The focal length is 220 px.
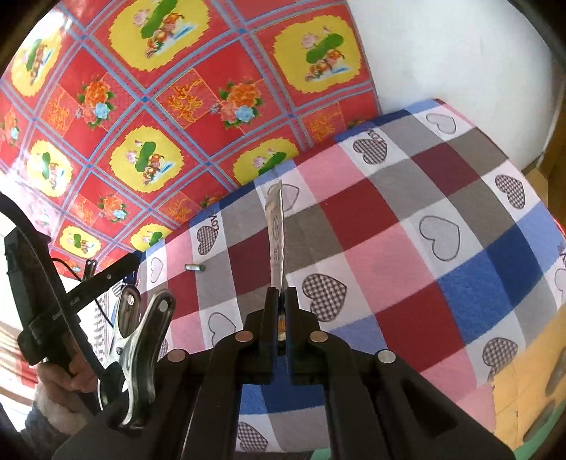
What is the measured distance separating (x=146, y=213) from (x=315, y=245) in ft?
1.059

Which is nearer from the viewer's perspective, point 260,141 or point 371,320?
point 371,320

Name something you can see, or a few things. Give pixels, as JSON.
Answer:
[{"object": "thin silver sachet", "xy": [276, 241]}]

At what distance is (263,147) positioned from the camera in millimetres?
324

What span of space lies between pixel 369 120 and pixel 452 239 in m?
0.240

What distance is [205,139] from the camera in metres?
0.285

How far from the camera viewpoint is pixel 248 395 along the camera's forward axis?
21.4 centimetres

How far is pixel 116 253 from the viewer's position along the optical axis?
1.388 ft

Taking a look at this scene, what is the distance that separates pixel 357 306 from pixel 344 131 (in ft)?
0.895

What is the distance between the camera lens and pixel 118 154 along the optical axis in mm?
247

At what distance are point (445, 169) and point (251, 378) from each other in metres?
0.310

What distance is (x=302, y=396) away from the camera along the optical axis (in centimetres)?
19.1

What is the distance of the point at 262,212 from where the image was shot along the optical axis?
0.324 metres

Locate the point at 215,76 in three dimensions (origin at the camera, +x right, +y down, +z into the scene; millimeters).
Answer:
(-83, -203, 210)

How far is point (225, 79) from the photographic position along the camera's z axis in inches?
8.53

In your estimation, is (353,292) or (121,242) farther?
(121,242)

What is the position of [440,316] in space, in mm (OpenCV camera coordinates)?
(159, 78, 166)
